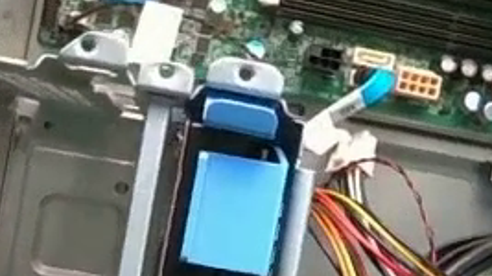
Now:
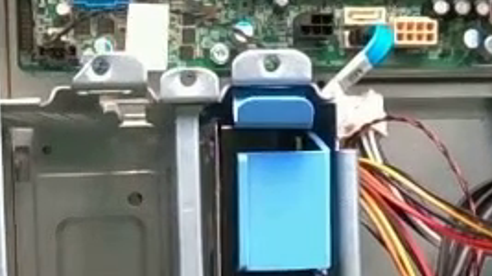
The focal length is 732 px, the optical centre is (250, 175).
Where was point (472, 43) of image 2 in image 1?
[472, 105]
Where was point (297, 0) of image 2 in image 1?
[312, 32]
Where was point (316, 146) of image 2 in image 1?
[277, 159]
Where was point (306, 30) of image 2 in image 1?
[315, 61]
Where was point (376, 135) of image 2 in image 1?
[362, 174]
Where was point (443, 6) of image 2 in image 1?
[450, 65]
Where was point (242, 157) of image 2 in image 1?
[203, 155]
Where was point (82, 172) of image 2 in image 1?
[76, 152]
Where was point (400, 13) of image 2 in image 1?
[409, 64]
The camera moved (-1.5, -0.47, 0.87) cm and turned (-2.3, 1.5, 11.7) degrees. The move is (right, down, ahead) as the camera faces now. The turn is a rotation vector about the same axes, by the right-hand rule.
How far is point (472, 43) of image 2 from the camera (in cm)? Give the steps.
Same point in image 1: (472, 105)
Lens distortion: small
With the camera's turn undone = (472, 105) rotated by (2.3, -1.5, -11.7) degrees = (431, 34)
Shift in x = 431 - 472 = -41 px
Pixels from centre = 431 - 250 = 181 px
Depth = (focal length * move right - pixels from centre * move ahead) / shift = (732 * (-1.5) - 181 * 0.87) / (-41) = (-1098 - 157.47) / (-41) = -1255.47 / (-41) = 30.6 cm
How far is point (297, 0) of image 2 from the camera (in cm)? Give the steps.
Same point in image 1: (312, 32)
Lens distortion: small
With the camera's turn undone = (312, 32) rotated by (2.3, -1.5, -11.7) degrees = (260, -6)
Shift in x = 260 - 297 = -37 px
Pixels from centre = 260 - 250 = 10 px
Depth = (focal length * move right - pixels from centre * move ahead) / shift = (732 * (-1.5) - 10 * 0.87) / (-37) = (-1098 - 8.7) / (-37) = -1106.7 / (-37) = 29.9 cm
